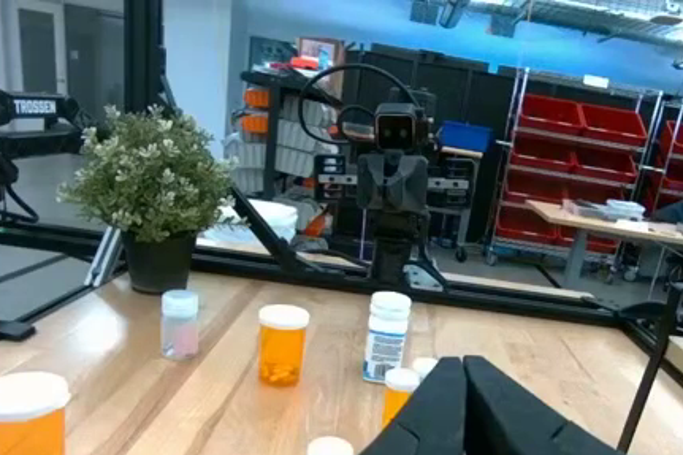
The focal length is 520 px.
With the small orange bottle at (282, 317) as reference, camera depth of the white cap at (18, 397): closer.
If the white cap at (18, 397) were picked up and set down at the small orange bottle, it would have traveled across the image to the right.
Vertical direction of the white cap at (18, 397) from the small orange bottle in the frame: down
